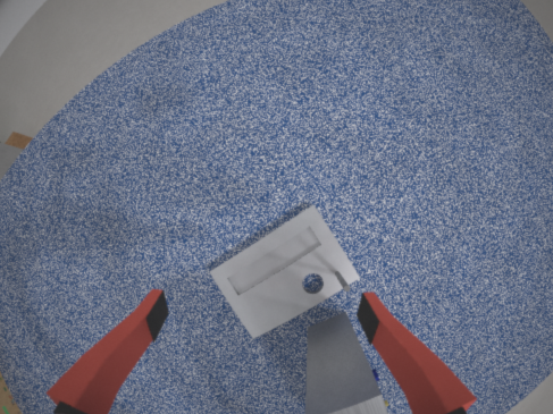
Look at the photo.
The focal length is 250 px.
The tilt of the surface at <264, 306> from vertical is 90°.
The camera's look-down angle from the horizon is 82°.
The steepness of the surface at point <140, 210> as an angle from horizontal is 0°.
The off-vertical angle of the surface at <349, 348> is 0°.
